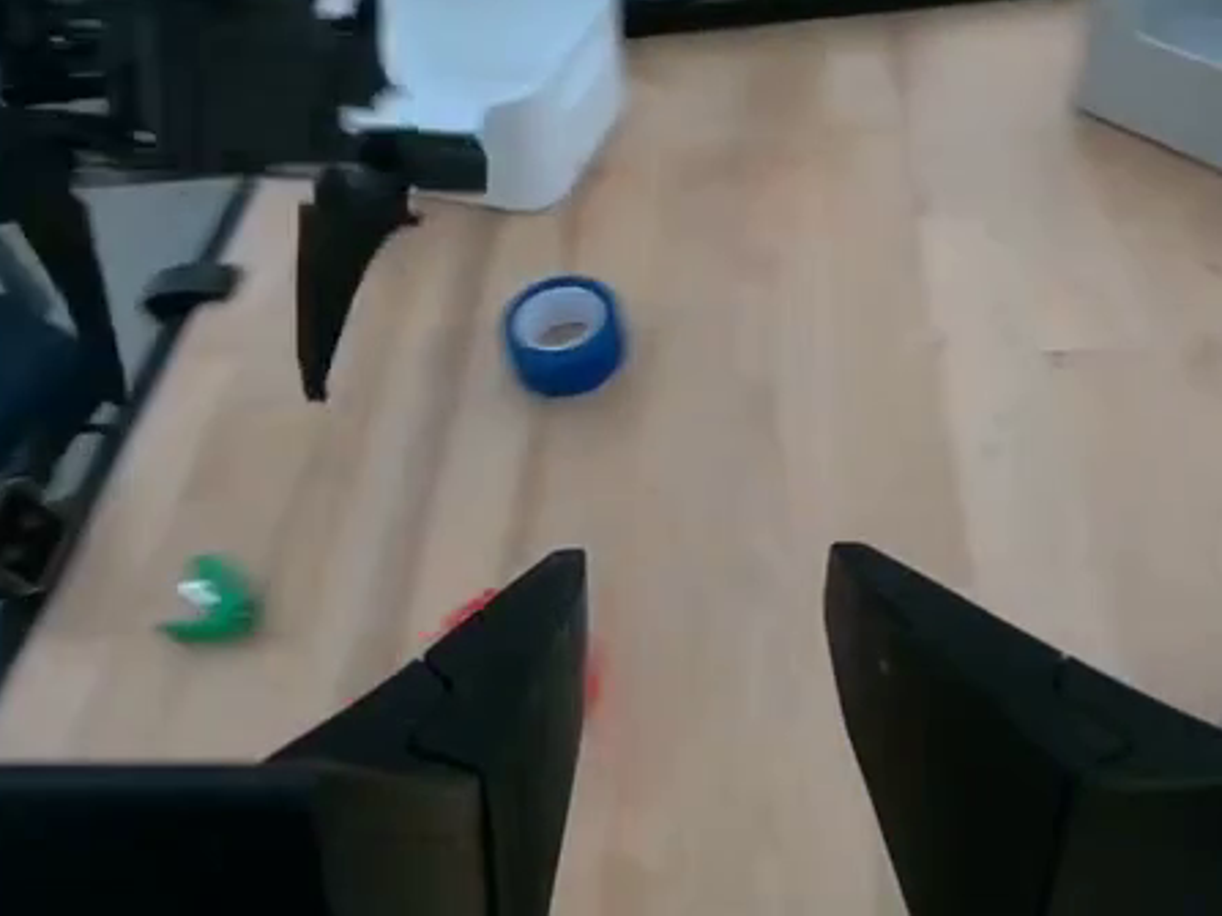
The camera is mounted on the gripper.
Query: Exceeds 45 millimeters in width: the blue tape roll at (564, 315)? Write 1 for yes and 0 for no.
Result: 1
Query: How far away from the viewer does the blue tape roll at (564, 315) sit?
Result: 453 millimeters.
